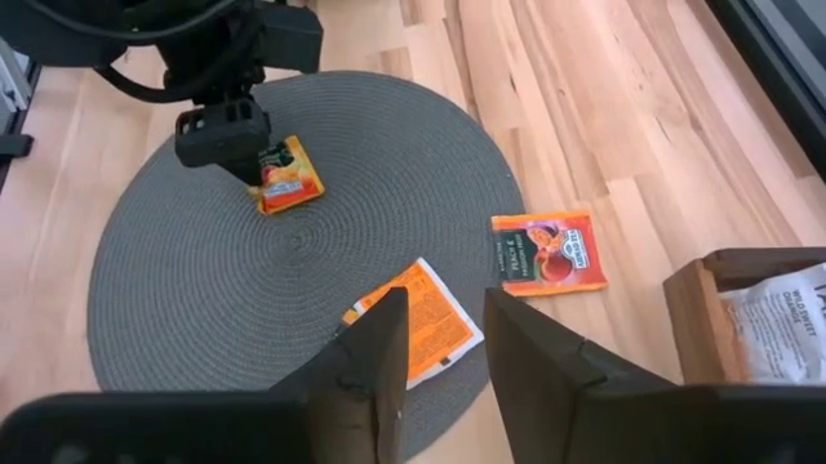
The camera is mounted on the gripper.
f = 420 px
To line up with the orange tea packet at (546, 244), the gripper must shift right.
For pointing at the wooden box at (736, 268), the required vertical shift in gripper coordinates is down.
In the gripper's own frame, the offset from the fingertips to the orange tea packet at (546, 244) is 3.7 inches to the right, 2.5 inches down and 7.9 inches forward.
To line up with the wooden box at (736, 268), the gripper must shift right.
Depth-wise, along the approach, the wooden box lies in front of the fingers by 5.0 inches.
